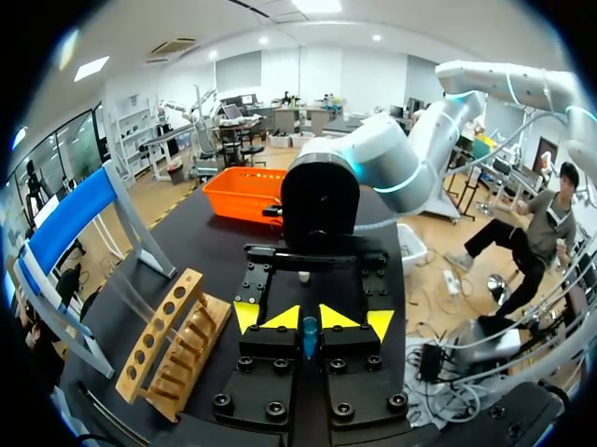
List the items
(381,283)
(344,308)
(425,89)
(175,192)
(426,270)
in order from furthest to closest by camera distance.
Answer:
(425,89) > (175,192) > (426,270) > (344,308) > (381,283)

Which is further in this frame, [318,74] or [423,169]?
[318,74]

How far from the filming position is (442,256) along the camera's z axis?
142.7 centimetres

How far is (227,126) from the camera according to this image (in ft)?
6.17

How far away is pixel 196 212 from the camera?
531mm

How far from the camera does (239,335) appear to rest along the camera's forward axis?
27.5 centimetres

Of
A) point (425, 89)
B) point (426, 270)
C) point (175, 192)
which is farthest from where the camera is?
point (425, 89)

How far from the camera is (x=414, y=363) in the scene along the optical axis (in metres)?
0.71

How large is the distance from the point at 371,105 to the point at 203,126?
388.5 centimetres

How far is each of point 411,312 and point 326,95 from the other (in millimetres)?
3688

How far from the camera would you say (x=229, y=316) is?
0.30 meters

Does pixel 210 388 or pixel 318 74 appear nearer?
pixel 210 388

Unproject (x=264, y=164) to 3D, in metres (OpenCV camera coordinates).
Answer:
(-0.648, -1.023, 2.768)

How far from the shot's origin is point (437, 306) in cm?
107.4

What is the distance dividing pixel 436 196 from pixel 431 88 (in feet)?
12.30

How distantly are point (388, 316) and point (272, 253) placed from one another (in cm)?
11.5

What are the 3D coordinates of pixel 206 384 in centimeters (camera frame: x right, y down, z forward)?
(-15.3, 22.8, 20.3)

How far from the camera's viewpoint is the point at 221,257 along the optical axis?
402mm

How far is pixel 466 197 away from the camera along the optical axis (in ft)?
7.64

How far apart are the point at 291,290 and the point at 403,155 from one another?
29.0 cm

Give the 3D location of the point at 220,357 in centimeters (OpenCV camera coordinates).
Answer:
(-13.6, 19.3, 24.3)

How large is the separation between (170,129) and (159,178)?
6.893 feet

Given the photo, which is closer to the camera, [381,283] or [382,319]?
[382,319]
